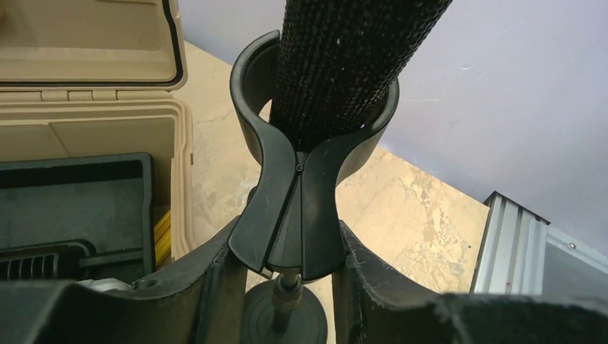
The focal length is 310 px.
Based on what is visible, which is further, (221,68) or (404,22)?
(221,68)

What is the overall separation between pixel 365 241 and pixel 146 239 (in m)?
0.283

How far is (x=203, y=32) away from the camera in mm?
665

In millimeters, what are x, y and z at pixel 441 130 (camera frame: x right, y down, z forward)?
(227, -77, 527)

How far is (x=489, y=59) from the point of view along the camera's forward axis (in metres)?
0.426

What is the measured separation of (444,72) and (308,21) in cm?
44.7

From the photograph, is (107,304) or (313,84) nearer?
(107,304)

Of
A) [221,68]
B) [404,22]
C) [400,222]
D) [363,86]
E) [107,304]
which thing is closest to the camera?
[107,304]

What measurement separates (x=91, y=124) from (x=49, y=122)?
3.1cm

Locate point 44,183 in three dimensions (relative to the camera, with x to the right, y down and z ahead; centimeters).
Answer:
(-27.1, 0.9, 31.2)

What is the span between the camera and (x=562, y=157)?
0.446 meters

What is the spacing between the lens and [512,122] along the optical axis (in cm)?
45.7

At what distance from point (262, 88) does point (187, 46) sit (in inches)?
23.56

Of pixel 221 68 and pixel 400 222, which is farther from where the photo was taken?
pixel 221 68

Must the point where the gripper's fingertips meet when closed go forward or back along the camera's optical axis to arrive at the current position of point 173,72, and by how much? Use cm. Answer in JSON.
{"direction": "forward", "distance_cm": 14.4}

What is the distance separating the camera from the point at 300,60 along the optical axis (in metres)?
0.110

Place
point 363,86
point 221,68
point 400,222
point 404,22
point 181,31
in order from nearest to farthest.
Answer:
point 404,22 < point 363,86 < point 181,31 < point 400,222 < point 221,68

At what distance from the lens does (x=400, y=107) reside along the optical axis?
0.545 metres

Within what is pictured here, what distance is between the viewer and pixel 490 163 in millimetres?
515

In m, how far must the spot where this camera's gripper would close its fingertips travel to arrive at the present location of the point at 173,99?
0.218

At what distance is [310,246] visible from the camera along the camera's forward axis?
4.33 inches

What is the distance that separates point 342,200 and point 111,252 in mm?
309

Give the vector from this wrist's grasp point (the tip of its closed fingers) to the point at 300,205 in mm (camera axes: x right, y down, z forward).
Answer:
(5, -12, -29)

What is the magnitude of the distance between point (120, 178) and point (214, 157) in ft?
0.546

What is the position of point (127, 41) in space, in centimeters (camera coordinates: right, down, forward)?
(-17.4, -12.8, 29.2)

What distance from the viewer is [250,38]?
0.616m

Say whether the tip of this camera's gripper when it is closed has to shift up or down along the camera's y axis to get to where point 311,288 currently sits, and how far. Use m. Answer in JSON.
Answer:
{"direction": "down", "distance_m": 0.119}
